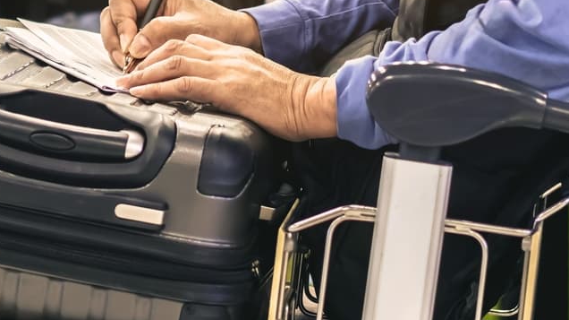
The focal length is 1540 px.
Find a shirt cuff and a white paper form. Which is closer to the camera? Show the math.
Shirt cuff: at (357, 106), depth ~ 129.0 cm
White paper form: at (68, 52), depth ~ 149.2 cm
Compare the depths: 129.0 < 149.2
Closer to the camera: shirt cuff
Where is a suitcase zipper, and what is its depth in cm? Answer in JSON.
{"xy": [55, 247], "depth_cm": 130.8}
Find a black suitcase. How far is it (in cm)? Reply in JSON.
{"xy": [54, 199], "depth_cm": 129.3}
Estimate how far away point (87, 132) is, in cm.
129.2
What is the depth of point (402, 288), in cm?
119.3
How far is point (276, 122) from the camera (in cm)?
133.8
